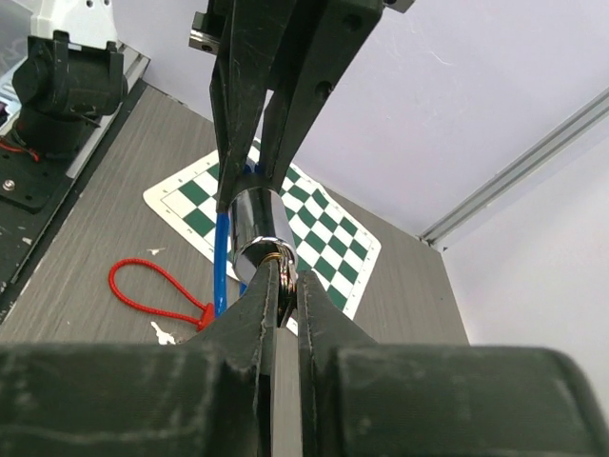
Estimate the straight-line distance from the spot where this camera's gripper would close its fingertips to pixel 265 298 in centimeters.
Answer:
4.1

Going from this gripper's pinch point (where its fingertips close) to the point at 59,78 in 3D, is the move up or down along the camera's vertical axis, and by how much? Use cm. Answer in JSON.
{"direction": "up", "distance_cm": 15.7}

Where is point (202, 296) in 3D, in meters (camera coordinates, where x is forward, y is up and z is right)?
(0.483, -0.080, -0.121)

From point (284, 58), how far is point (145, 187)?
402 millimetres

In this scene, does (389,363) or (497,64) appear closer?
(389,363)

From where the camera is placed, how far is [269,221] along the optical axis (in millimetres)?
159

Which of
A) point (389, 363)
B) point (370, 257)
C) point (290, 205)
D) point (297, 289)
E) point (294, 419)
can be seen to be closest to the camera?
point (389, 363)

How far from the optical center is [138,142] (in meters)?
0.578

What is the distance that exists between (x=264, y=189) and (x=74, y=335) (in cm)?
29.5

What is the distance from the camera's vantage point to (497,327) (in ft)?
2.549

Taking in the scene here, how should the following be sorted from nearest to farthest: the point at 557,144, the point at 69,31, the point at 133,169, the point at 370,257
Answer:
the point at 69,31 → the point at 133,169 → the point at 370,257 → the point at 557,144

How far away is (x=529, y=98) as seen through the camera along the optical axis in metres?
0.771

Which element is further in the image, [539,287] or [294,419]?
[539,287]

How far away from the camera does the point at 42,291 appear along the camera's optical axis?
0.377 meters

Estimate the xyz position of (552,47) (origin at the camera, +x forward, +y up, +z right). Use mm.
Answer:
(704, 309, 423)

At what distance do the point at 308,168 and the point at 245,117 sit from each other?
0.701 metres

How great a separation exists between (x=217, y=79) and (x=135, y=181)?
36.3 centimetres

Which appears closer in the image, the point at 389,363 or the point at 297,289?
the point at 389,363

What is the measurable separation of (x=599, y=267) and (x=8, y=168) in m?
0.838

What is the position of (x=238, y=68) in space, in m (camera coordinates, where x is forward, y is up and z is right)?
(0.172, 0.067, -0.028)

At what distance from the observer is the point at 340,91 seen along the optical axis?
76.2 cm

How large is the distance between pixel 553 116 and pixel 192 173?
0.686 metres

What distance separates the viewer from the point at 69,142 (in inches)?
17.81

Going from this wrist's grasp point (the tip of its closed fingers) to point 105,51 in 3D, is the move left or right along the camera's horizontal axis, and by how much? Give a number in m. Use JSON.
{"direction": "left", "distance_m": 0.193}

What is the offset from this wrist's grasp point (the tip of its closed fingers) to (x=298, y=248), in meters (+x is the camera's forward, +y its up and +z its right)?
(0.493, -0.015, -0.004)

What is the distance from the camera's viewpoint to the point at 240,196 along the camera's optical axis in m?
0.180

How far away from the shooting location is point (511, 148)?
0.847m
